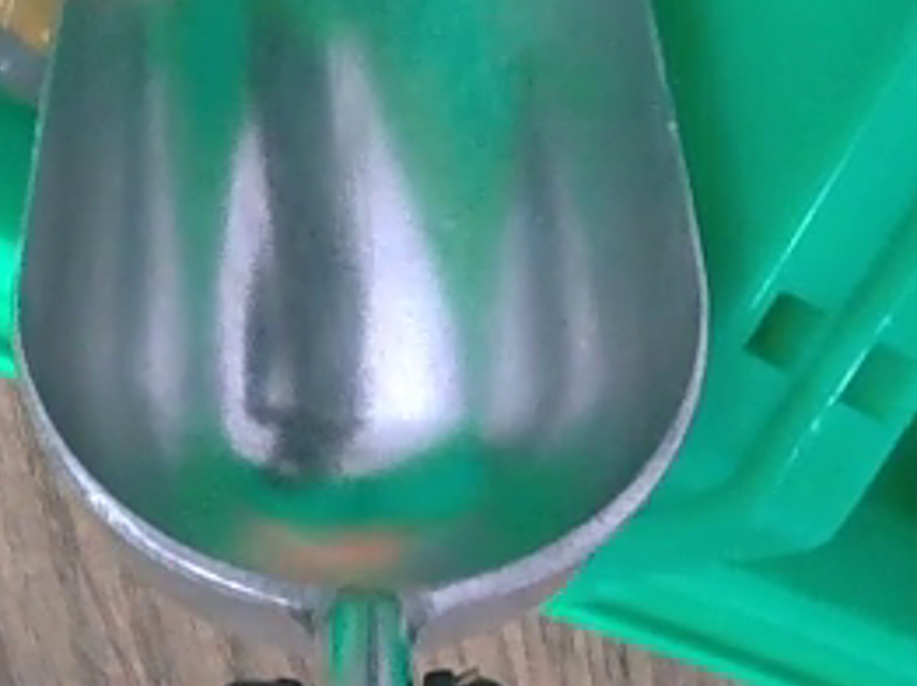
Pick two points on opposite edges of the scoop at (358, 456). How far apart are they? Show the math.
True size ≈ 4.7 cm
Edge pixels: (71, 472), (675, 439)
Size in pixels = √((675 - 71)² + (472 - 439)²) = 605 px
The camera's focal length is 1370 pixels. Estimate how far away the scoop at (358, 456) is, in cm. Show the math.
Distance from the camera = focal length × true size / size in pixels = 1370 × 4.7 / 605 = 10.6 cm
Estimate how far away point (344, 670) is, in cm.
9.0
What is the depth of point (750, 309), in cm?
12.9
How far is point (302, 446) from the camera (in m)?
0.11
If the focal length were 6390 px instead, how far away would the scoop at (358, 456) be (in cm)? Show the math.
Distance from the camera = focal length × true size / size in pixels = 6390 × 4.7 / 605 = 49.6 cm
